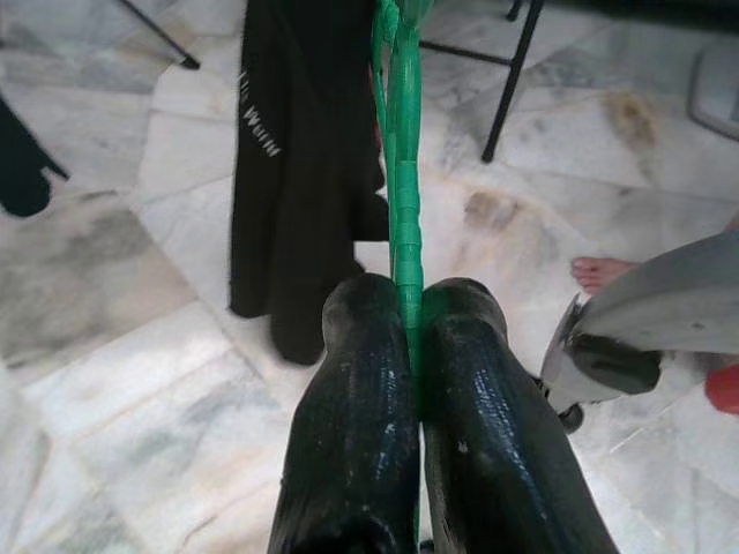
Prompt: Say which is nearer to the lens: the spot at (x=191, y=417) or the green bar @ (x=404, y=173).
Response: the green bar @ (x=404, y=173)

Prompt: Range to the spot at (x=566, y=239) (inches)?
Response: Its depth is about 34.8 inches.

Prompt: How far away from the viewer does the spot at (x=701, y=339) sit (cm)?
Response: Depth: 32.0 centimeters.

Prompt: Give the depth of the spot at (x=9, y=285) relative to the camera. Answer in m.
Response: Its depth is about 0.781 meters.

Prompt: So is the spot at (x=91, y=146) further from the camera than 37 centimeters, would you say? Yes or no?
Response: Yes.

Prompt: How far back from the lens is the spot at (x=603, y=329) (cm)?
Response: It's 38.9 centimeters away.

